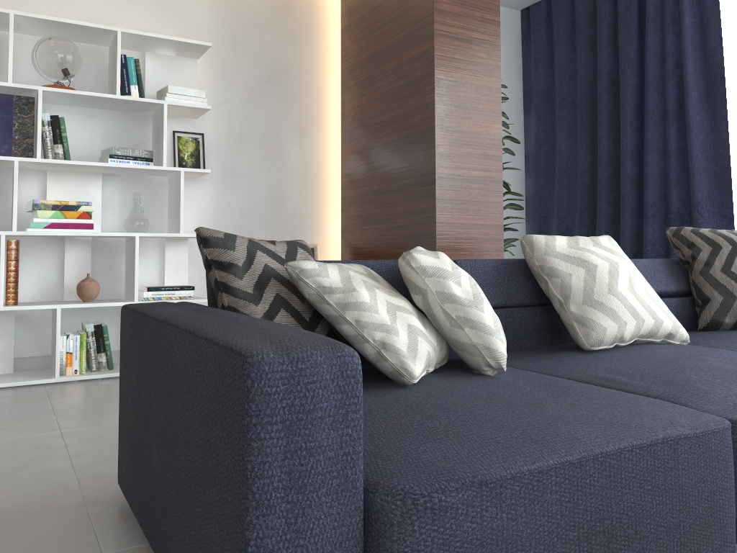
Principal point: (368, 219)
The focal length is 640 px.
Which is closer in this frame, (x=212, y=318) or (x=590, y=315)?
(x=212, y=318)

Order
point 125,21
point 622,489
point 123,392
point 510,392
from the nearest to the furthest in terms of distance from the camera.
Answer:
point 622,489
point 510,392
point 123,392
point 125,21

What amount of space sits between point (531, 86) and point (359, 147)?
5.78 feet

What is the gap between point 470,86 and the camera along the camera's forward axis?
340 centimetres

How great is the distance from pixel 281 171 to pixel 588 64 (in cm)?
228

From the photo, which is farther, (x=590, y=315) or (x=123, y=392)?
(x=590, y=315)

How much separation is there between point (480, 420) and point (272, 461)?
47cm

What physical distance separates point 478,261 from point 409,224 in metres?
1.31

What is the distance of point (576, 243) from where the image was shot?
2230 millimetres

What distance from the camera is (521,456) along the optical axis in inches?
39.8

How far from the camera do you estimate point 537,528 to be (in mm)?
979

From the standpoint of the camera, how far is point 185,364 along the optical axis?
1.09 metres

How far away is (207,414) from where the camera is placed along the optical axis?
968mm

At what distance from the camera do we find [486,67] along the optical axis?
3.47 m

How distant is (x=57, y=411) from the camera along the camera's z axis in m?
2.56

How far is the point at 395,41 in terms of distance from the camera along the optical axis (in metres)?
3.62

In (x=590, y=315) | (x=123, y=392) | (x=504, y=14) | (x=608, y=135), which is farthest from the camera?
(x=504, y=14)

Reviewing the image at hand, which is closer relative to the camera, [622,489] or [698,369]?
[622,489]

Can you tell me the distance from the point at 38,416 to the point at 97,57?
2007 millimetres

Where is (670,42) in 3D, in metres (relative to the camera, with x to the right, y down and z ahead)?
(1.86, -1.10, 3.92)

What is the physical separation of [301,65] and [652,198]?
240cm

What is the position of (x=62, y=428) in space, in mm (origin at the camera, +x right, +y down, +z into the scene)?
(-1107, 757, 2304)

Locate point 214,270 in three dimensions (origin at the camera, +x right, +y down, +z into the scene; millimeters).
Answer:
(-362, 119, 1490)
